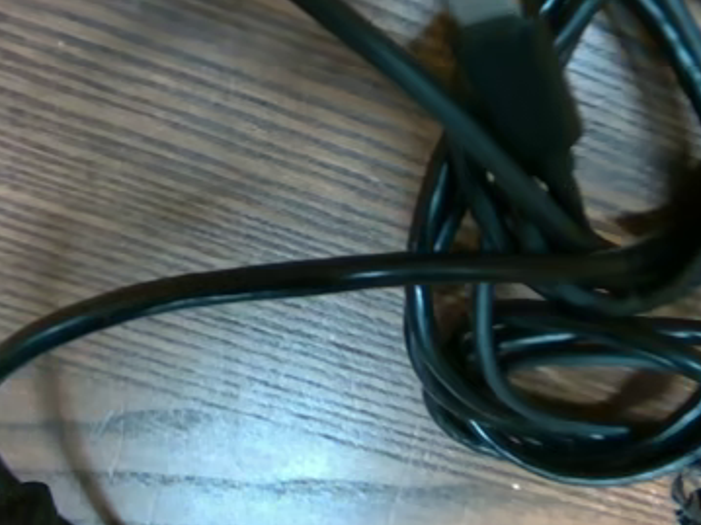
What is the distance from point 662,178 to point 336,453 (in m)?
0.100

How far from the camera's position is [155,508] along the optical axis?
0.164 metres

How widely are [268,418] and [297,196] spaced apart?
0.184 ft

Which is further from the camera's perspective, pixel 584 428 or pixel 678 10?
pixel 584 428

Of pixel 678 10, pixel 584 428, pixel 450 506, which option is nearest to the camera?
pixel 678 10

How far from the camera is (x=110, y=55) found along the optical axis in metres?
0.131

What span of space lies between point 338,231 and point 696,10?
0.085 m

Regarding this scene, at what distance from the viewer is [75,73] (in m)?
0.132

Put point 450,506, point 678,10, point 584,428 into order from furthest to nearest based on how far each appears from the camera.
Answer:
1. point 450,506
2. point 584,428
3. point 678,10

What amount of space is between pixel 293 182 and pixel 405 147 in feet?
0.082

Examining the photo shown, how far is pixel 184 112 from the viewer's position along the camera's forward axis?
134 mm

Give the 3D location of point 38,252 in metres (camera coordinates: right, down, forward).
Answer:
(-0.069, -0.002, 0.143)

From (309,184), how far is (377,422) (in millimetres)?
61

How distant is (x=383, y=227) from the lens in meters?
0.141

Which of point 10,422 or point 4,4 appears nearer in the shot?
point 4,4

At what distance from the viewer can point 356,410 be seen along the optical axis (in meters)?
0.155

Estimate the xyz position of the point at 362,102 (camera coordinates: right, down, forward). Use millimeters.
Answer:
(3, -33, 133)

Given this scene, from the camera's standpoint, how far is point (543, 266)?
4.41 inches

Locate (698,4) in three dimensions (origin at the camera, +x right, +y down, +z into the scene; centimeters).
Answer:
(6.9, -5.1, 12.6)

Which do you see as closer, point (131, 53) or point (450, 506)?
point (131, 53)

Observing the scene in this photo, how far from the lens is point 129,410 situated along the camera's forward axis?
15.5 cm

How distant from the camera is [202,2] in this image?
0.128 metres

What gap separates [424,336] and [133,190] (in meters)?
0.070
